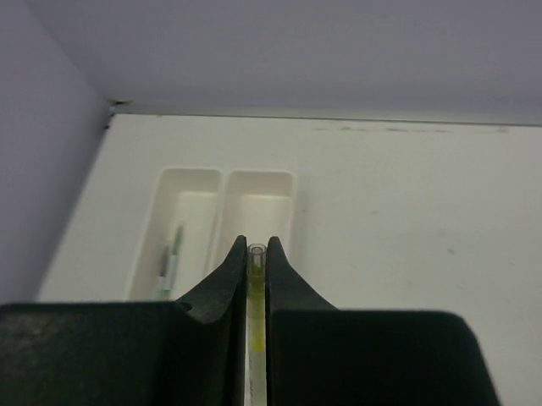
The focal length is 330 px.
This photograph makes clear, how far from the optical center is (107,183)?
544 mm

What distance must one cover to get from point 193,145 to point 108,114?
0.21 meters

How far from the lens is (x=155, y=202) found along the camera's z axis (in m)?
0.45

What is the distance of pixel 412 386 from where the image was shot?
0.03 metres

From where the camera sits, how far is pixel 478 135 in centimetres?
49.8

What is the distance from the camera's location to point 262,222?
0.48 meters

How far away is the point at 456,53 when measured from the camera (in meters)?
0.43

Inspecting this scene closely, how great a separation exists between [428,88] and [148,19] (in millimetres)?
415

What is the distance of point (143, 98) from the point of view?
61.2 centimetres

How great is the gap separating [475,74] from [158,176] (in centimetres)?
46.9

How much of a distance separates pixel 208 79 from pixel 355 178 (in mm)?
288

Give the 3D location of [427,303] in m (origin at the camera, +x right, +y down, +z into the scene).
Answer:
(0.188, 0.122, 0.408)

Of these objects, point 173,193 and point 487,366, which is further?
point 173,193

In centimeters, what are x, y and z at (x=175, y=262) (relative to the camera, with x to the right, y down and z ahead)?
(-14.1, 8.0, 46.4)

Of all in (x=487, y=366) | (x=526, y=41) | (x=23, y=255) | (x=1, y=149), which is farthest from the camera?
(x=23, y=255)

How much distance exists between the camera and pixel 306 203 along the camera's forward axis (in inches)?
19.13

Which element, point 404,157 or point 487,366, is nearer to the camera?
point 487,366
